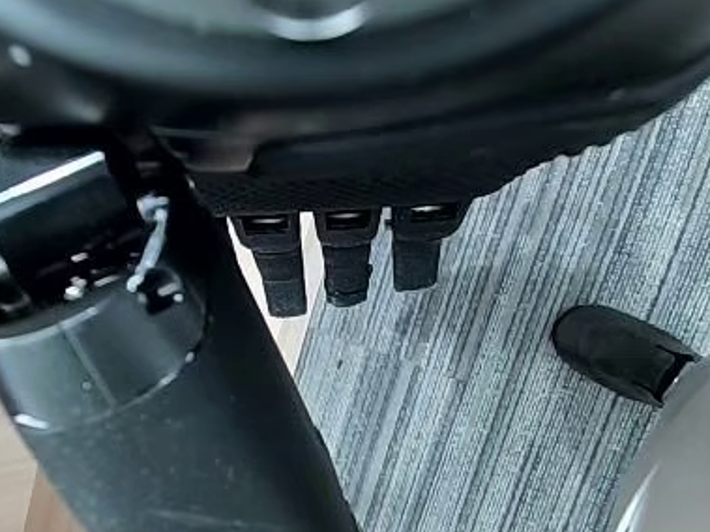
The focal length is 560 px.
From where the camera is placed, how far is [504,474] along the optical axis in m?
0.585

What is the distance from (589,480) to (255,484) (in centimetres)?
57.7

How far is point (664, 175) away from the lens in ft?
1.883

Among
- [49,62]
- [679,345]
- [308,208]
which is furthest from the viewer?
[679,345]

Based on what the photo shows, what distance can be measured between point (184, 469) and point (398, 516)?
62.4cm

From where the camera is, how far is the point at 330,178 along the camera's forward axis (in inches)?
2.78

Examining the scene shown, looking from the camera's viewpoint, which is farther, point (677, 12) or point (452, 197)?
point (452, 197)

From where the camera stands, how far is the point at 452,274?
2.077 feet

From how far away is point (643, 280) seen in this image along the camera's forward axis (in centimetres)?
56.6

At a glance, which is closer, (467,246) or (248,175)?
(248,175)

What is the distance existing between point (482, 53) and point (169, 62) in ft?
0.085

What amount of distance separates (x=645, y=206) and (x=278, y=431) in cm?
58.1

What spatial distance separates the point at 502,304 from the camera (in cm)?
61.0

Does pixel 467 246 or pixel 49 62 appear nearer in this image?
pixel 49 62

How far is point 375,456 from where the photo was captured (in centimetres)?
63.9

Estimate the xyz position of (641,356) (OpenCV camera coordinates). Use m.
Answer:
(0.247, 0.082, 0.523)

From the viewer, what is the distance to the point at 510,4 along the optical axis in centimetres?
5.1

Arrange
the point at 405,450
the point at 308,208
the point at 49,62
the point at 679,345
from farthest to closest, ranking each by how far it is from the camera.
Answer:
the point at 405,450 → the point at 679,345 → the point at 308,208 → the point at 49,62

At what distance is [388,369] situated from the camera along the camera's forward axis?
647 millimetres

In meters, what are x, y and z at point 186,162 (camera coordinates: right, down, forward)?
(-0.019, -0.011, 0.063)

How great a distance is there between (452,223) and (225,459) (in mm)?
69

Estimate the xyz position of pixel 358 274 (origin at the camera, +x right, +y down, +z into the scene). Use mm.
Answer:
(1, 3, 160)
